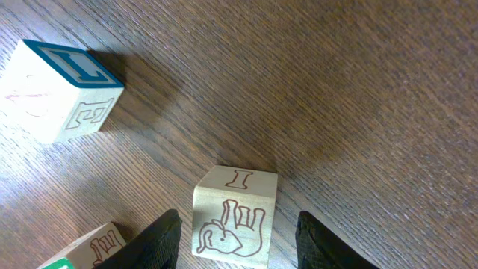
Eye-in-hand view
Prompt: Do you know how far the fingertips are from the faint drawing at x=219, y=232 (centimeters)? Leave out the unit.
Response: 0.8

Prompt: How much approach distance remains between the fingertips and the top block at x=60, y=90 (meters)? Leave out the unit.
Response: 0.019

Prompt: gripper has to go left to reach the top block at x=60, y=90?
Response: yes

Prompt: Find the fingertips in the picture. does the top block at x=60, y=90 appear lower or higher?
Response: higher

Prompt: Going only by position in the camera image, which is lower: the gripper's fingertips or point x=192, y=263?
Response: point x=192, y=263

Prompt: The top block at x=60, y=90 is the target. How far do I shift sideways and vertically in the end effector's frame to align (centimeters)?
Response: 6.8 left, then 4.8 up

